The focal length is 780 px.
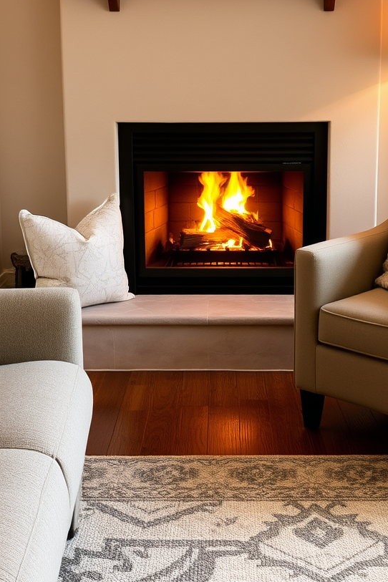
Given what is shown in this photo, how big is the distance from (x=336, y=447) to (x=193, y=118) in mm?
1608

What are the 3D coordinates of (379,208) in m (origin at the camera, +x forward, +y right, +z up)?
(3.71, 0.89, 0.40)

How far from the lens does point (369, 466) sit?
2.40 m

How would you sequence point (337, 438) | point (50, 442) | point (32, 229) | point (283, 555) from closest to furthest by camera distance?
1. point (50, 442)
2. point (283, 555)
3. point (337, 438)
4. point (32, 229)

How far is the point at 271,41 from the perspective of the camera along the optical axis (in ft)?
10.9

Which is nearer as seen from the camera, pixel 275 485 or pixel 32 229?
pixel 275 485

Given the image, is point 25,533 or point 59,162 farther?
point 59,162

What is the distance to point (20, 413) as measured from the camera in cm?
170

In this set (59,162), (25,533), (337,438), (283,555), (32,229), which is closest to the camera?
(25,533)

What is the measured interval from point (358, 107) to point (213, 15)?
763 mm

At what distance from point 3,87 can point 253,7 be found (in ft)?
4.18

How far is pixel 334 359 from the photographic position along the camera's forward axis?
2483 mm

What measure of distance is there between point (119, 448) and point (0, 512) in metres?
1.22

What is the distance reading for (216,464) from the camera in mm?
2433

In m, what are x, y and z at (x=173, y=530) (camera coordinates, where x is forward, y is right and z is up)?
(2.09, -0.05, -0.61)

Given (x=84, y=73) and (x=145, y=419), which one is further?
(x=84, y=73)

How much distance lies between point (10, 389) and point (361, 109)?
2207 mm

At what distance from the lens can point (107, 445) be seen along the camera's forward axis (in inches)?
102

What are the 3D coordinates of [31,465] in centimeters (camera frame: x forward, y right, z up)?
(153, -30, -32)

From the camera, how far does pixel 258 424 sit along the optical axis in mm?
2721

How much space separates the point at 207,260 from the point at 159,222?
0.30 metres

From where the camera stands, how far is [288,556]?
198 centimetres

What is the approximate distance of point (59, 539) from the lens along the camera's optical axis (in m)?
1.53
